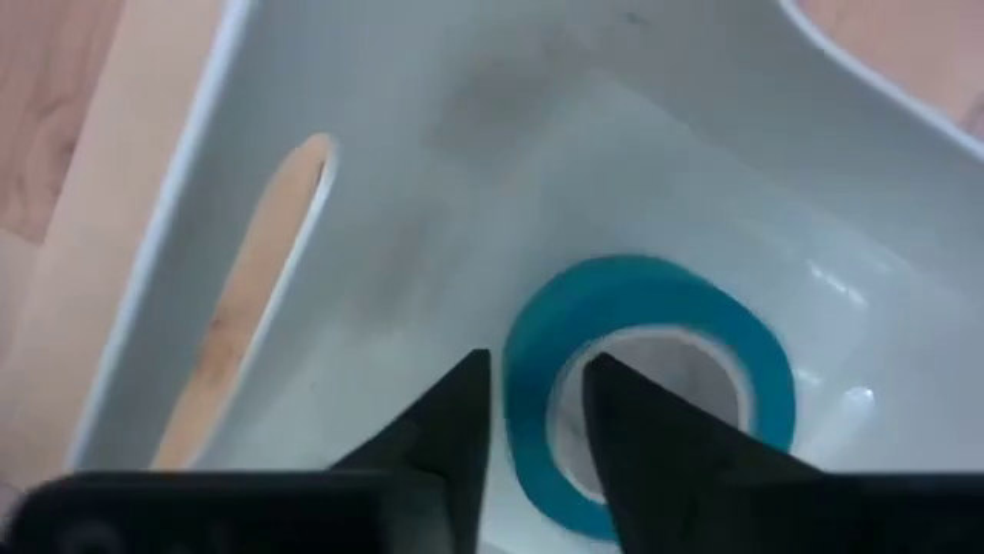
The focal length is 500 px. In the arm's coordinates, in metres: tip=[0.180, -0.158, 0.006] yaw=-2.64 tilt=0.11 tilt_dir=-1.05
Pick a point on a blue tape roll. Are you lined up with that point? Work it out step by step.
Blue tape roll: pixel (617, 293)
Spot straight below the gripper: (541, 368)
Gap right in the image ≈ 0.015 m
Gap up in the image ≈ 0.018 m
Image right, in the arm's axes = (cos(yaw), sin(yaw)) = (cos(-2.64), sin(-2.64)) = (-0.877, -0.481)
Image up, in the arm's axes = (-sin(yaw), cos(yaw)) = (0.481, -0.877)
Move = gap right × image right + gap up × image up = 0.015 × (-0.877, -0.481) + 0.018 × (0.481, -0.877) = (-0.004, -0.023) m
Target = tip + move = (0.180, -0.158) + (-0.004, -0.023) = (0.176, -0.181) m
Length of the move = √((-0.004)² + (-0.023)²) = 0.023 m
Lined up (within 0.02 m)? 0.023 ≥ 0.02, so no
